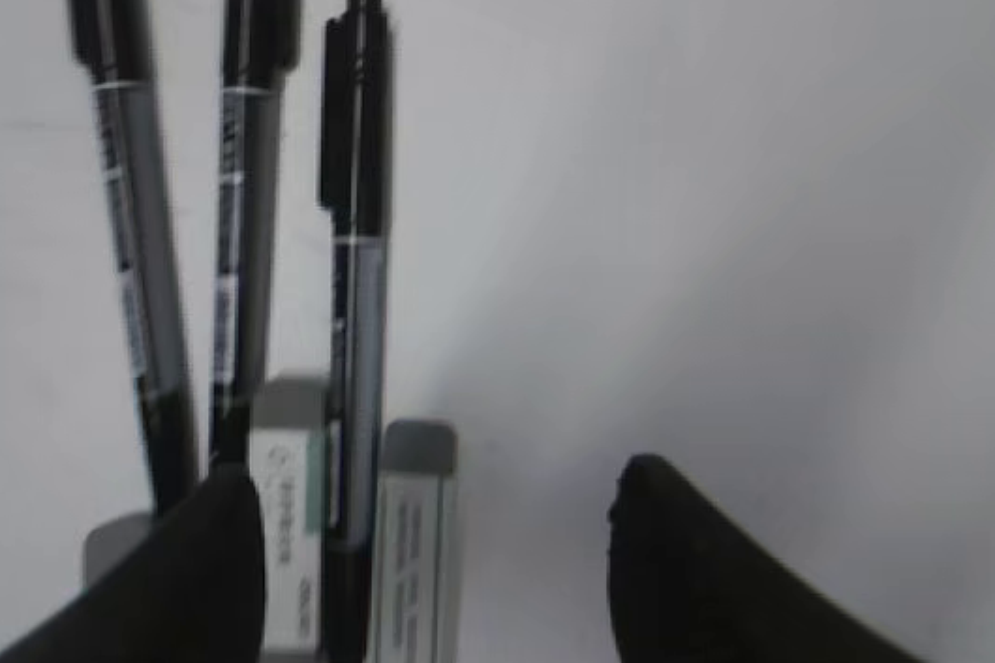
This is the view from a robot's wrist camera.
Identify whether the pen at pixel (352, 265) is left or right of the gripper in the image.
left
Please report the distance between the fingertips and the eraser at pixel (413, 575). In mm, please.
72 mm
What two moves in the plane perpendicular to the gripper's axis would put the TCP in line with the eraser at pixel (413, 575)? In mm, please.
left by 5 mm; down by 48 mm
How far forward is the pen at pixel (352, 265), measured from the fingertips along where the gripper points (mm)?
82 mm
